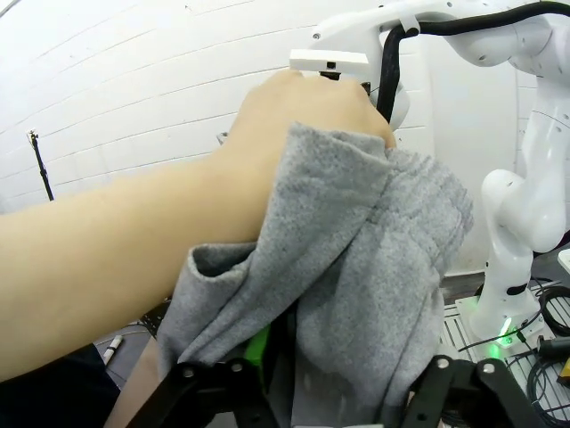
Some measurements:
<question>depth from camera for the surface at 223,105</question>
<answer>It's roughly 162 centimetres from the lens.</answer>
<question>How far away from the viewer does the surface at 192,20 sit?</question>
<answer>The surface at 192,20 sits about 146 centimetres away.</answer>
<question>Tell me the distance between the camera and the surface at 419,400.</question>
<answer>I'd estimate 7 centimetres.</answer>
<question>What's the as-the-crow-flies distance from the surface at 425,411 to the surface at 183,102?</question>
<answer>They're about 181 centimetres apart.</answer>
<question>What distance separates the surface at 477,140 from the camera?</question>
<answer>Somewhere near 156 centimetres.</answer>
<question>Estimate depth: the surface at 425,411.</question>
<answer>It's about 7 centimetres away.</answer>
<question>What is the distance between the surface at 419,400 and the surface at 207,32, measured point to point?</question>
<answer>It comes to 180 centimetres.</answer>
